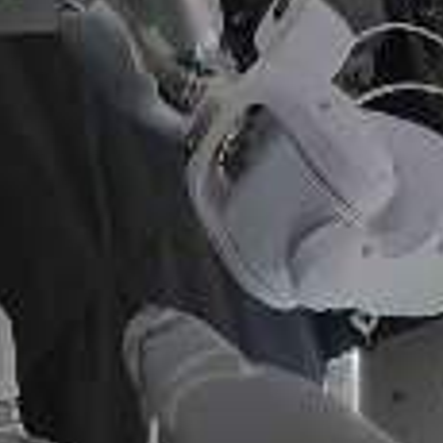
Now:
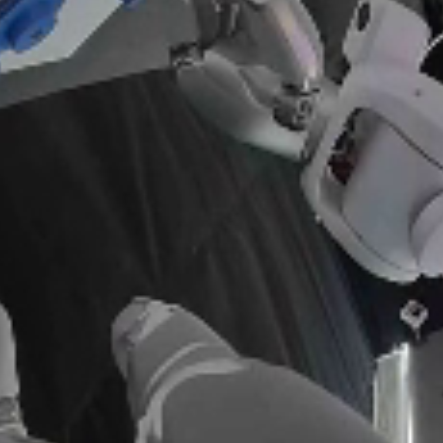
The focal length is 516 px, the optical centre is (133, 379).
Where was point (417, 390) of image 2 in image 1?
[367, 395]
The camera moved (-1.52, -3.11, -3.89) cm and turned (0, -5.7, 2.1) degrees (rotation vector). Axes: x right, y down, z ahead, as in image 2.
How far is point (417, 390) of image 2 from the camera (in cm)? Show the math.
Same point in image 1: (367, 395)
Lens distortion: too large to triangulate
Depth ~ 250.8 cm
